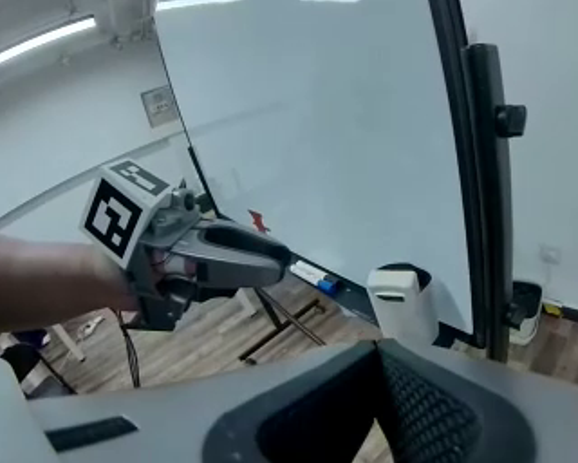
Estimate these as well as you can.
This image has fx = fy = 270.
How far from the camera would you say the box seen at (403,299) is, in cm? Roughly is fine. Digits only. 27
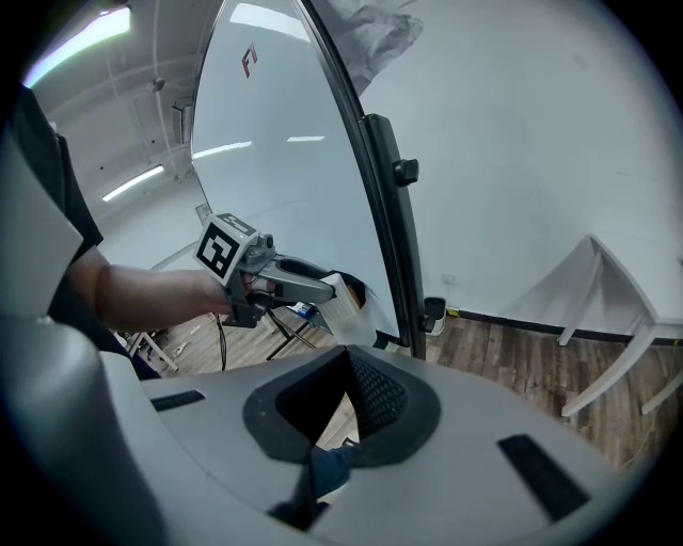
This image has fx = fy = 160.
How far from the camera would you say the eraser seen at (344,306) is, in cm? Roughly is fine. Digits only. 24
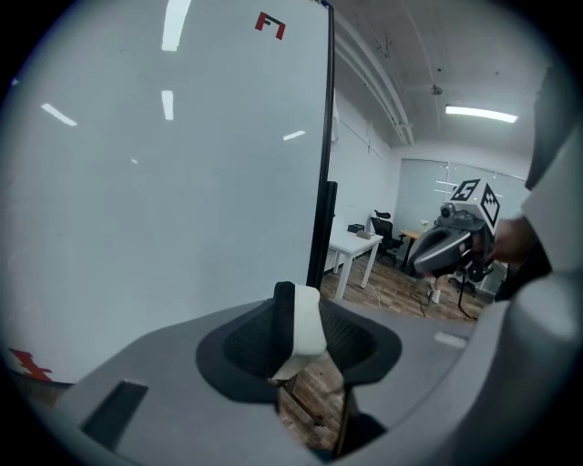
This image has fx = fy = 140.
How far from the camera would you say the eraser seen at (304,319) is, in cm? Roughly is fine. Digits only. 9
